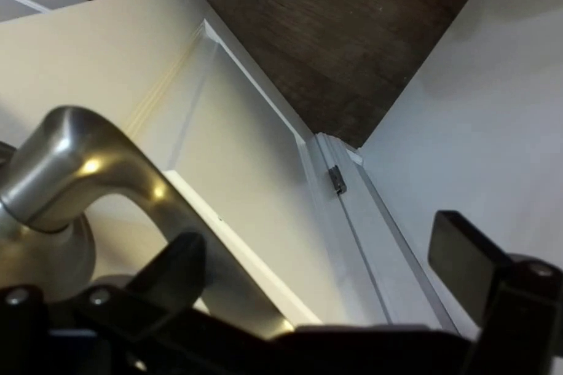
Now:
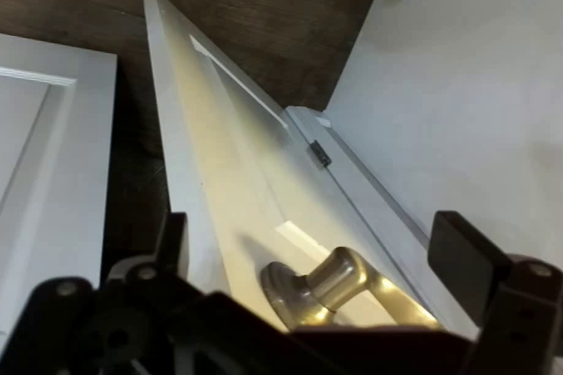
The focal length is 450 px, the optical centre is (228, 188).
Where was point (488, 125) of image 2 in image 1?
[549, 173]
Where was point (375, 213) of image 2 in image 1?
[381, 254]
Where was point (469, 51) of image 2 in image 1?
[541, 88]
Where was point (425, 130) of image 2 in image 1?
[467, 175]
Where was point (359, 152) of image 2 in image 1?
[386, 195]
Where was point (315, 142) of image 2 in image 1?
[335, 167]
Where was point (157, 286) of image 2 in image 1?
on the gripper
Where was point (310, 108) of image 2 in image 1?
[344, 141]
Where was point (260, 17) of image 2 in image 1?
[311, 26]
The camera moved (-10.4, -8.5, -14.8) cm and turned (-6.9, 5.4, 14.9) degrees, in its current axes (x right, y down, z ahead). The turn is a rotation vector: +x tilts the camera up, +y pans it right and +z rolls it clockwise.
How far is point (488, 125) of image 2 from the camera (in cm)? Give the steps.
Same point in image 1: (549, 173)
Lens distortion: small
Without the rotation = (549, 173) rotated by (6.9, -5.4, -14.9) degrees = (475, 47)
Parallax in y = 47 − 125 = -78 px
Pixels from centre = 47 − 188 = -141 px
Depth = (focal length × move down − pixels from centre × move ahead) ÷ parallax = (450 × (-8.5) − (-141) × (-14.8)) ÷ (-78) = (-3825 − 2086.8) ÷ (-78) = -5911.8 ÷ (-78) = 75.8 cm
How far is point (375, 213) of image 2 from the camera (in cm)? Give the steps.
Same point in image 1: (381, 254)
Lens distortion: small
Without the rotation = (381, 254) rotated by (6.9, -5.4, -14.9) degrees = (339, 164)
Parallax in y = 164 − 213 = -49 px
Pixels from centre = 164 − 188 = -24 px
Depth = (focal length × move down − pixels from centre × move ahead) ÷ parallax = (450 × (-8.5) − (-24) × (-14.8)) ÷ (-49) = (-3825 − 355.2) ÷ (-49) = -4180.2 ÷ (-49) = 85.3 cm
